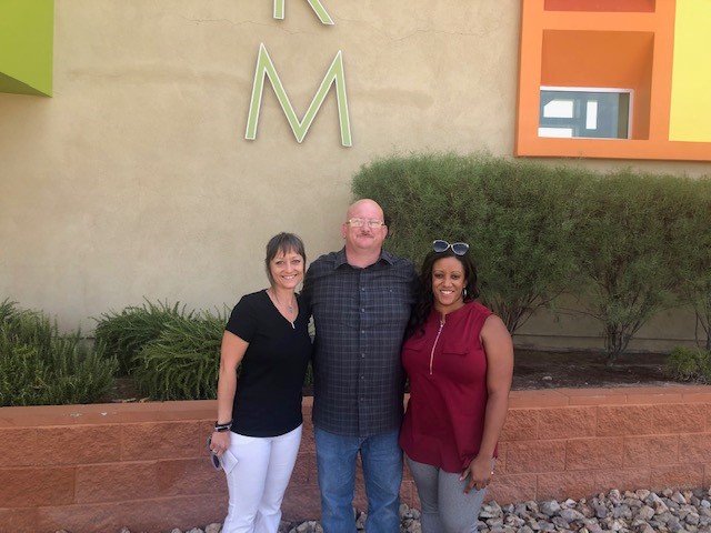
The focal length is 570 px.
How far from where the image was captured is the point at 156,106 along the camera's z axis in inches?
231

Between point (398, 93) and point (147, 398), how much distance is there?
3.86 meters

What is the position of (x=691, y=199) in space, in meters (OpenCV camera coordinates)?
(2.68, -0.54, 4.59)

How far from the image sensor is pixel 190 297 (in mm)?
6055

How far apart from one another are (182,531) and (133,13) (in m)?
4.92

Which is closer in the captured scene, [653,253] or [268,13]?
[653,253]

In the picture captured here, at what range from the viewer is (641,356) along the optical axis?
5852 millimetres

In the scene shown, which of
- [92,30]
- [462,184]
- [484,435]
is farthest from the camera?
[92,30]

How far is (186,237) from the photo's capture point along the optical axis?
5.98 m

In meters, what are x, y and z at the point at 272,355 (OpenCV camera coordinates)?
(-0.36, 0.39, 2.51)

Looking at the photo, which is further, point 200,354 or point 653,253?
point 653,253

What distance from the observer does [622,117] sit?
6.48 metres

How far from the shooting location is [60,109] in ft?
19.1

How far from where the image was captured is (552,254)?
4.44 m

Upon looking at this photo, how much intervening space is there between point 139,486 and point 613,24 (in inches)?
235

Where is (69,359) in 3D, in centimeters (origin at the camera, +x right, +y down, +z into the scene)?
(-201, 65, 404)

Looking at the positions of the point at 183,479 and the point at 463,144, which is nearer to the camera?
the point at 183,479

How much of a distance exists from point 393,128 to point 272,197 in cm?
145

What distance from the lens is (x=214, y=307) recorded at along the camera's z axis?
6074 mm

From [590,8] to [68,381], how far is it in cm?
598

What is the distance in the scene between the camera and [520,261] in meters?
4.48

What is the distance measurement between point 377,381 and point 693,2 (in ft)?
18.9

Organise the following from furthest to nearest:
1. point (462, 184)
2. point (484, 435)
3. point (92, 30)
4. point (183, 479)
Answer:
point (92, 30), point (462, 184), point (183, 479), point (484, 435)
